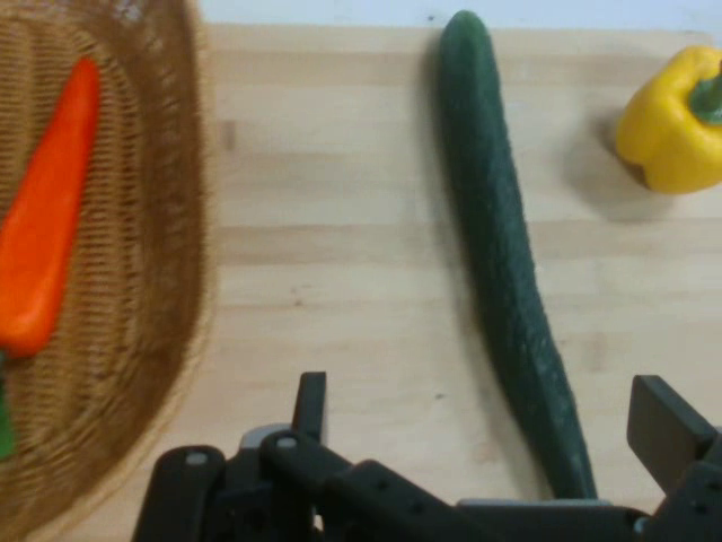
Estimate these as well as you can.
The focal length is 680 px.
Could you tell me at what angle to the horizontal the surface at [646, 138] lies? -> about 89°
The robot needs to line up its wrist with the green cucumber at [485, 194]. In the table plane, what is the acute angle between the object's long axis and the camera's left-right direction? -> about 79°
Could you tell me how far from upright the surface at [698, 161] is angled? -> about 13°
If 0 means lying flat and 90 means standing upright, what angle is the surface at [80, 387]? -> about 0°
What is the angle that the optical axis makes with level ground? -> about 73°
